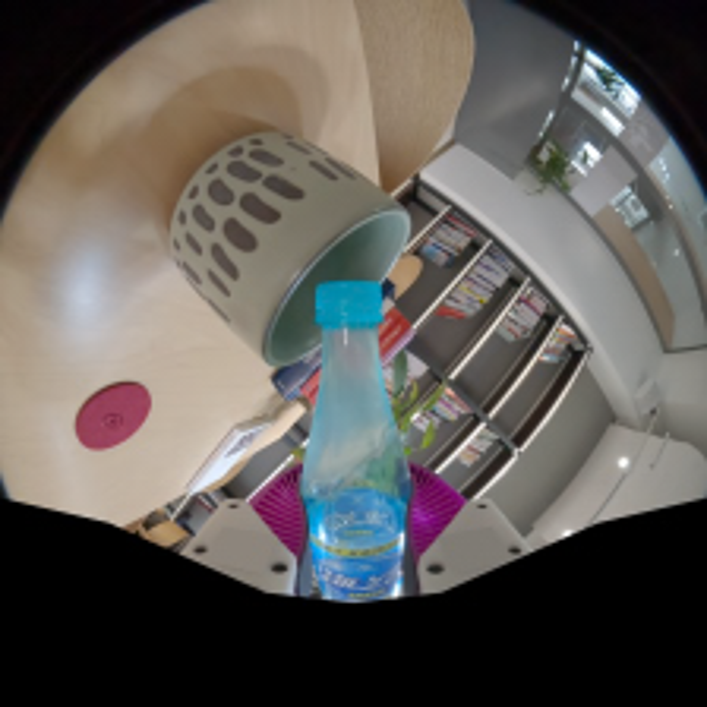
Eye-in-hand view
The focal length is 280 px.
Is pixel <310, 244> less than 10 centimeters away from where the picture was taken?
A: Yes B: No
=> A
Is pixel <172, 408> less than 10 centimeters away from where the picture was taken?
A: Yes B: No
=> B
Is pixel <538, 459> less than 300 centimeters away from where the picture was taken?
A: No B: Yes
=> B
